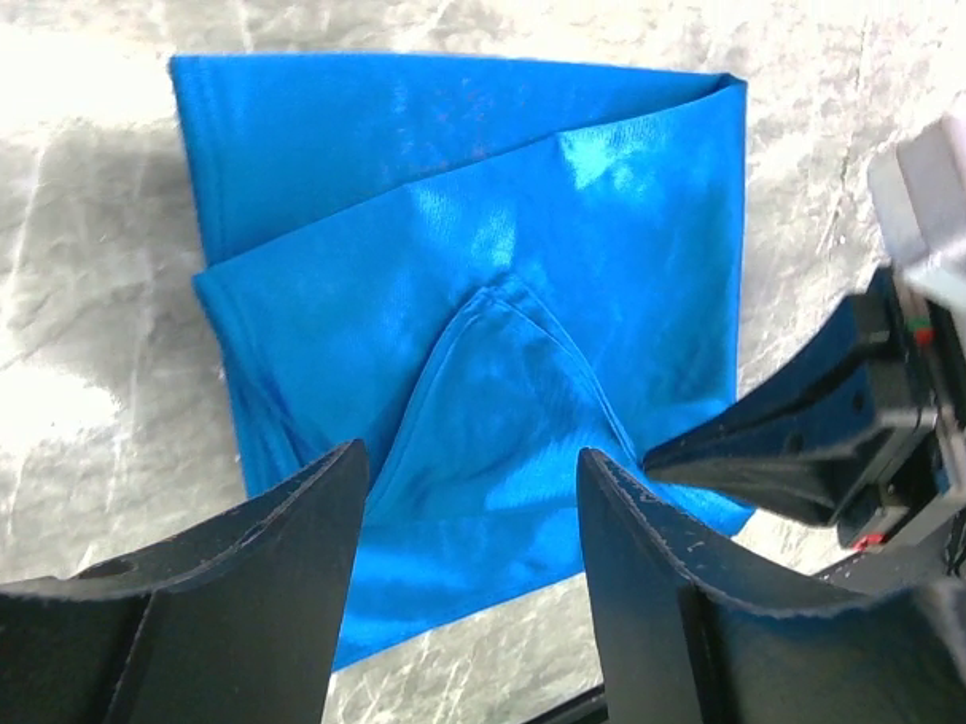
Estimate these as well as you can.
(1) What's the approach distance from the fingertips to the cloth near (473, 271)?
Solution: About 110 mm along the axis.
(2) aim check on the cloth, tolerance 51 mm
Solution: yes
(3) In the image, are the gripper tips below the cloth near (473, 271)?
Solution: Yes.
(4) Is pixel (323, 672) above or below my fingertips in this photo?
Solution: Pixel (323, 672) appears below the fingertips in the photo.
